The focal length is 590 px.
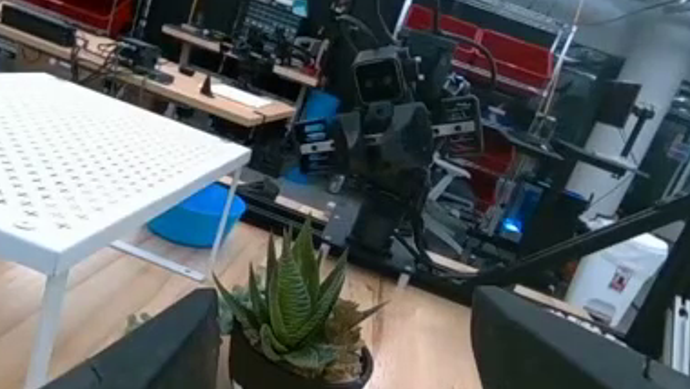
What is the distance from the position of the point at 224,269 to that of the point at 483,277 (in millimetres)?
343

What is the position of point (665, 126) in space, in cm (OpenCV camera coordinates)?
(213.4, -45.1, 411.8)

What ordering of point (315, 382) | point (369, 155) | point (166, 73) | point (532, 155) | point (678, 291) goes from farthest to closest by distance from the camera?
point (532, 155) > point (166, 73) > point (678, 291) > point (369, 155) > point (315, 382)

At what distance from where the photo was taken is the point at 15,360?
358 millimetres

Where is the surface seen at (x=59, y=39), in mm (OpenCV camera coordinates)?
(-1065, -578, 2120)

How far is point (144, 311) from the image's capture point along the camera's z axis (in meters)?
0.47

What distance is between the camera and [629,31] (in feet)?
13.61

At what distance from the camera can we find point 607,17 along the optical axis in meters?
4.12

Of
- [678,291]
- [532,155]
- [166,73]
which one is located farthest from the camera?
[532,155]

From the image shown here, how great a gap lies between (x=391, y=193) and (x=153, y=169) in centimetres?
41.5

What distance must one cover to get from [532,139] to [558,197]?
1.287 ft

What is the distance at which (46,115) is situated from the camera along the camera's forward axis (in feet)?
1.36

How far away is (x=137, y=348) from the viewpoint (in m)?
0.08

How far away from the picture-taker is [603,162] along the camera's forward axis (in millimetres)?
3521

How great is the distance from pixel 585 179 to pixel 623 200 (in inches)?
10.06

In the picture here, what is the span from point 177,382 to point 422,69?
58.4 cm

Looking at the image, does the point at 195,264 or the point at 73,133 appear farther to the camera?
the point at 195,264

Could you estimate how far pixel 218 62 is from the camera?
329.7 centimetres

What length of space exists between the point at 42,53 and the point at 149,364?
2.36 meters

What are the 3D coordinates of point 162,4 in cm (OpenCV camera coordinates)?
(-108.0, -111.8, 342.4)

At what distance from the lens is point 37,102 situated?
437 millimetres

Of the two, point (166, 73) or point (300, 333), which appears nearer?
point (300, 333)

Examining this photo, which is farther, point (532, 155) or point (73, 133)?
point (532, 155)
